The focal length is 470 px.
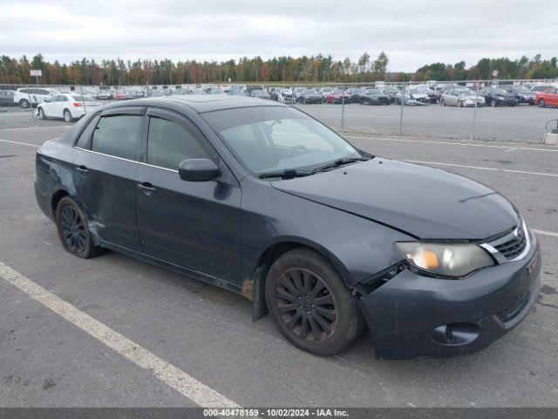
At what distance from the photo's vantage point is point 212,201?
3379 millimetres

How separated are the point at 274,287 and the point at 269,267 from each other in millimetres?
147

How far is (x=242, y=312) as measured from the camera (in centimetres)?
369

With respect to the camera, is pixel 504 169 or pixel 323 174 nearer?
pixel 323 174

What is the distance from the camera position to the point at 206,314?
366 centimetres

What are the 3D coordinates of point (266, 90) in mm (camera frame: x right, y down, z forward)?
(-1004, -9452, 37594)

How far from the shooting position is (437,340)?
260 cm

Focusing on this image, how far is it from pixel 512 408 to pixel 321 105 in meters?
38.2

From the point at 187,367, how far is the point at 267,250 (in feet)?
2.95

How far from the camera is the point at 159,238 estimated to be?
3.82 meters

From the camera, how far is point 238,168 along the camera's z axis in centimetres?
335

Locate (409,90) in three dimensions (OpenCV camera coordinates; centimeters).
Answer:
(1037, -947, 3766)

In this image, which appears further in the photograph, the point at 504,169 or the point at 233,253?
the point at 504,169

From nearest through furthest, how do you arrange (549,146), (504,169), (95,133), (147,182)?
(147,182), (95,133), (504,169), (549,146)

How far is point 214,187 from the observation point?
340 centimetres

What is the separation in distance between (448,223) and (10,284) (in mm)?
3796

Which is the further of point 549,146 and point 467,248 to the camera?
point 549,146

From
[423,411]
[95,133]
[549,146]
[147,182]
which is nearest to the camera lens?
[423,411]

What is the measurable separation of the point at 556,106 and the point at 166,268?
32.4 meters

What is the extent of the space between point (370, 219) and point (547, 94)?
3410 centimetres

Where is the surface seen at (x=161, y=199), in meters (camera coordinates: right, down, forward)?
(-0.92, -0.08, 3.71)

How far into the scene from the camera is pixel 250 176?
130 inches

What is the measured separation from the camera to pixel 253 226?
10.4 ft
